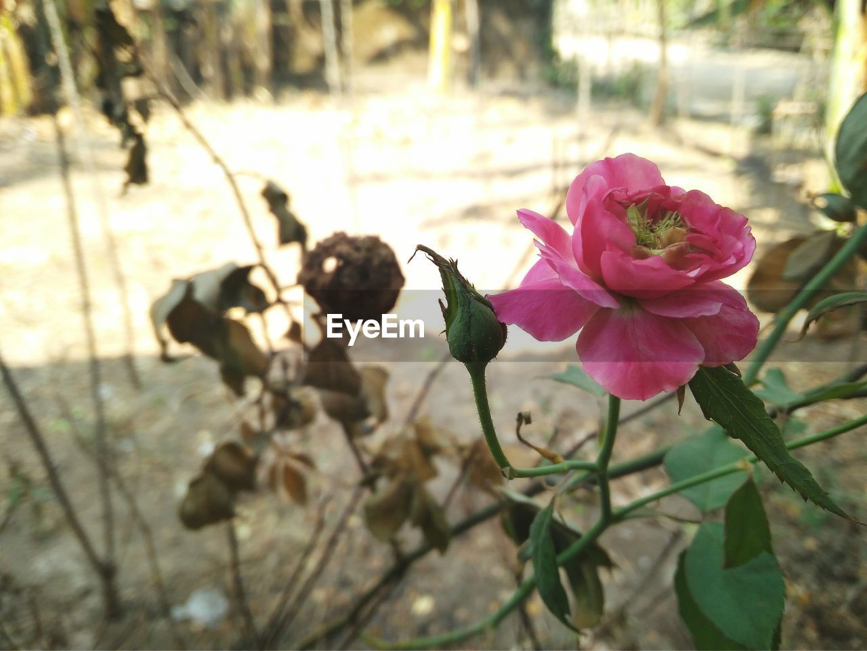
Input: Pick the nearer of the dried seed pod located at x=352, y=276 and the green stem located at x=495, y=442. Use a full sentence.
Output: Looking at the dried seed pod located at x=352, y=276 and the green stem located at x=495, y=442, the camera sits closer to the green stem.
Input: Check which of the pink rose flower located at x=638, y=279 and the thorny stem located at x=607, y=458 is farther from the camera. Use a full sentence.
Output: In this photo, of the pink rose flower located at x=638, y=279 and the thorny stem located at x=607, y=458, the more distant one is the thorny stem.
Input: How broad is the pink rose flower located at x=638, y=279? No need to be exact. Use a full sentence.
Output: The real width of the pink rose flower located at x=638, y=279 is roughly 5 cm.
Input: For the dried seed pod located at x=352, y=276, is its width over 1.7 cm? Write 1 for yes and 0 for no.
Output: 1
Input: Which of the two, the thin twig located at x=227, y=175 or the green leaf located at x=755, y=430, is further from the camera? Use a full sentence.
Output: As for the thin twig located at x=227, y=175 and the green leaf located at x=755, y=430, the farther away is the thin twig.
